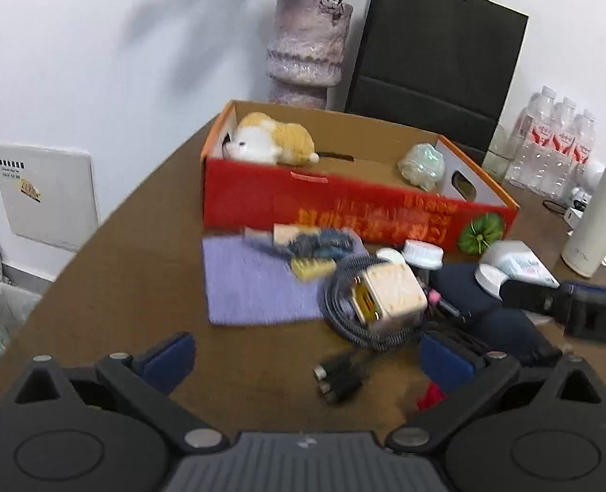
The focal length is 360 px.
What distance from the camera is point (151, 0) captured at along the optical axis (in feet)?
1.73

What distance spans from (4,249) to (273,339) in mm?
1290

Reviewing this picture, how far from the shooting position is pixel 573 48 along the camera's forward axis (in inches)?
18.72

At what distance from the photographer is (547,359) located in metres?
0.20

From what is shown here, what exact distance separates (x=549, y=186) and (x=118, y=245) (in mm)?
796

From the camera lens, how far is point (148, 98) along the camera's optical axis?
649 mm

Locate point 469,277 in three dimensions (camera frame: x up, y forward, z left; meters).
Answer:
(-0.026, 0.277, -0.141)

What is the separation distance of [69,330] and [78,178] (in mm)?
736

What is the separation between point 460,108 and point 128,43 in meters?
0.65

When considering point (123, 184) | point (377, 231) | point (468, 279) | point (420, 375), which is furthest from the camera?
point (123, 184)

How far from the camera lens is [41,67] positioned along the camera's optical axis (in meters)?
0.60

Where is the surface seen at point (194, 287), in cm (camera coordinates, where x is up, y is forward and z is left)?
(-3.1, 25.6, 8.1)

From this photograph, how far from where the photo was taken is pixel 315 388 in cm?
20.5

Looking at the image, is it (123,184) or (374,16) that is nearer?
(374,16)

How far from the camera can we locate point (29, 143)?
71.7 centimetres

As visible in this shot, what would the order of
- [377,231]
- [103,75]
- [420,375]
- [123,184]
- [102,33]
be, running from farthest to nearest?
[123,184]
[103,75]
[102,33]
[377,231]
[420,375]

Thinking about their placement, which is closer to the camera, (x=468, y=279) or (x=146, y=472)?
(x=146, y=472)

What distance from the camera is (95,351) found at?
0.628ft

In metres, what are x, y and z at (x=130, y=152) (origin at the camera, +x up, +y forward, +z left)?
(0.212, 0.722, 0.394)

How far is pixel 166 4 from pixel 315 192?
1.828ft

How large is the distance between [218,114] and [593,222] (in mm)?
627

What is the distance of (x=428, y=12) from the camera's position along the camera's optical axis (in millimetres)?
434

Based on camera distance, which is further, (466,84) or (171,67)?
(171,67)
